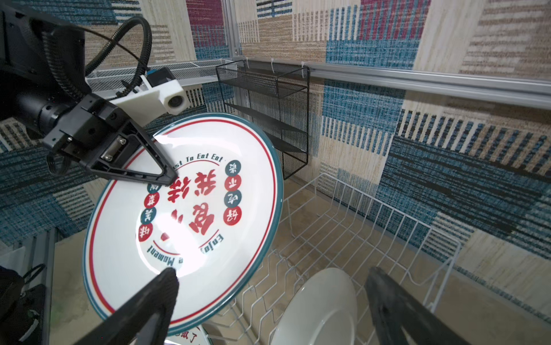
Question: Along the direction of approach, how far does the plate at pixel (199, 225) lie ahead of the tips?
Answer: 8.4 centimetres

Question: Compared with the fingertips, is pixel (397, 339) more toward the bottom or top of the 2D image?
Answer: bottom

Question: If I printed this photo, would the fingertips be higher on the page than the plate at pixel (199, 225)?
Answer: no

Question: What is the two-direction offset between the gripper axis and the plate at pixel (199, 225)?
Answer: left: 6.8 centimetres, down: 4.1 centimetres

